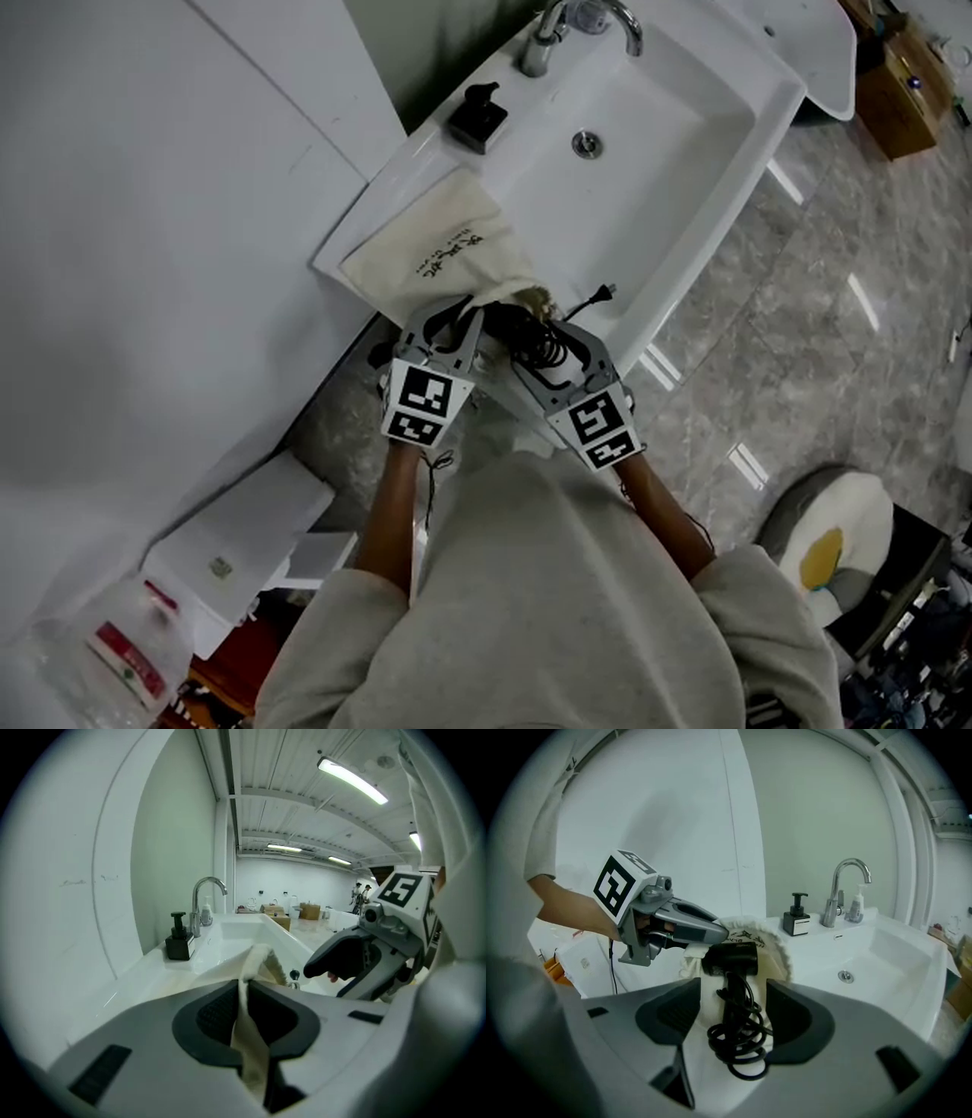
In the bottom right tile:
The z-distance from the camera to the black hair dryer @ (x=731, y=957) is 20.6 centimeters.
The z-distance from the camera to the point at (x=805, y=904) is 55.8 centimeters.
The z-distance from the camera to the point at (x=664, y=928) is 13.9 centimeters.
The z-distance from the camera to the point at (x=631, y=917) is 11.0 centimeters.
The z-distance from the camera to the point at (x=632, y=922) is 11.2 centimeters.
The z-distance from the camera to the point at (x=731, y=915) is 43.9 centimeters.
